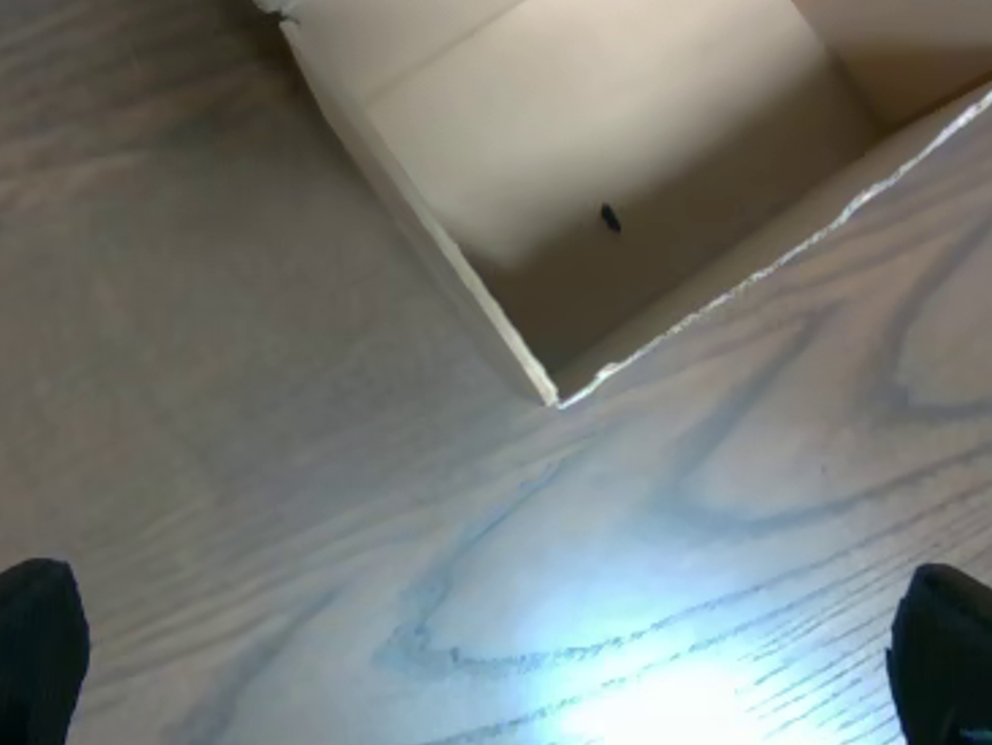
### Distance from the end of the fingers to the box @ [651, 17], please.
Roughly 0.311m.

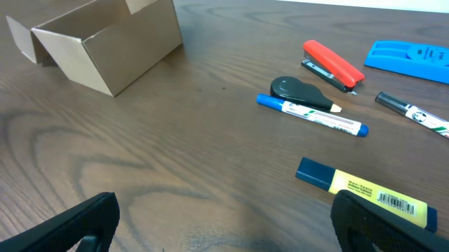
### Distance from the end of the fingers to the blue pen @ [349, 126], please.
Roughly 0.226m.

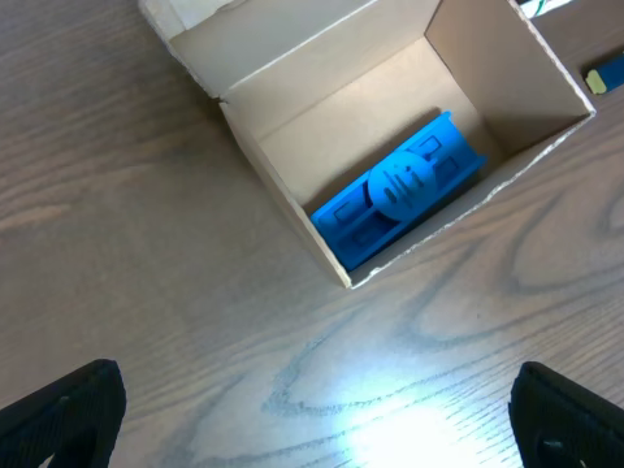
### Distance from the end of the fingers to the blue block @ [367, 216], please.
Roughly 0.238m.

